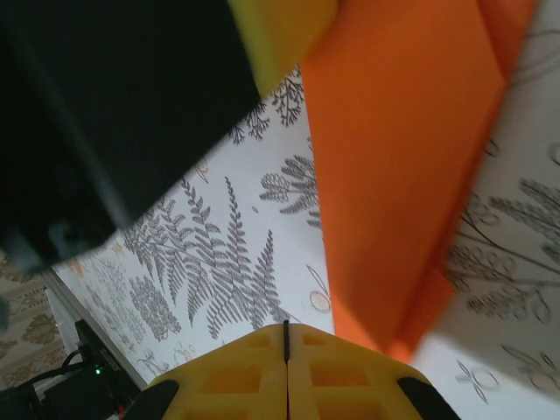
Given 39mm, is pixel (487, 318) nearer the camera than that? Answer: nope
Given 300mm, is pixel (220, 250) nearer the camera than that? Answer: yep
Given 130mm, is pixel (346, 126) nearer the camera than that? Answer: yep
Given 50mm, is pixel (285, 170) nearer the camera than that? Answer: nope
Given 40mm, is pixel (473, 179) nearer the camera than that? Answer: nope
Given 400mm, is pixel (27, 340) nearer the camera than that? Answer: nope
